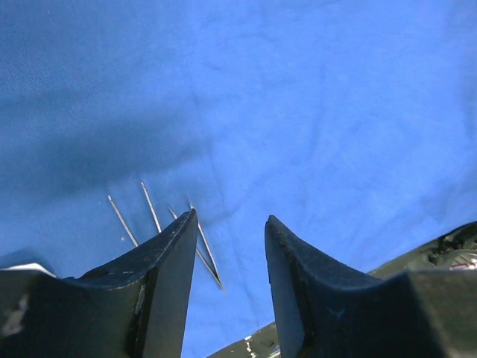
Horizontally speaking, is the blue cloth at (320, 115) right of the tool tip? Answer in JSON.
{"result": true}
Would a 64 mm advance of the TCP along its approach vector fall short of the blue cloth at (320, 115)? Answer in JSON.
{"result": true}
